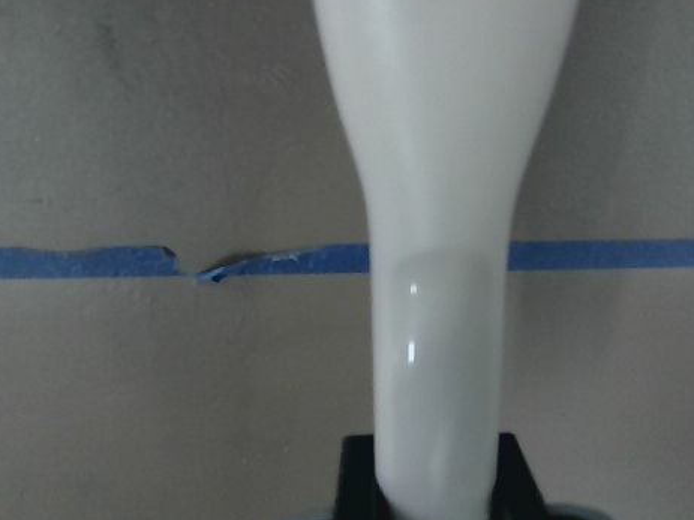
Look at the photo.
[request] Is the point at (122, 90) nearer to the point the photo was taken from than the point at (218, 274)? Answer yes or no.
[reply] Yes
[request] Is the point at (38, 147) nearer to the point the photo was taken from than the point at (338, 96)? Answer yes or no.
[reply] No
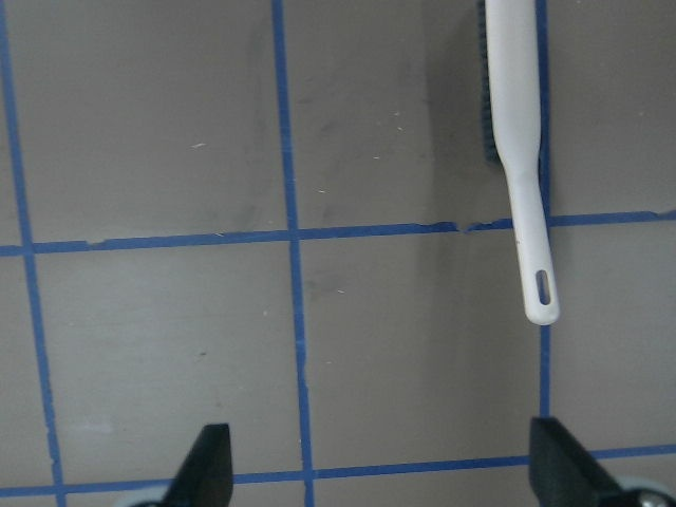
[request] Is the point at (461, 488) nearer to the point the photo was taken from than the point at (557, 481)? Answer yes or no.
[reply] No
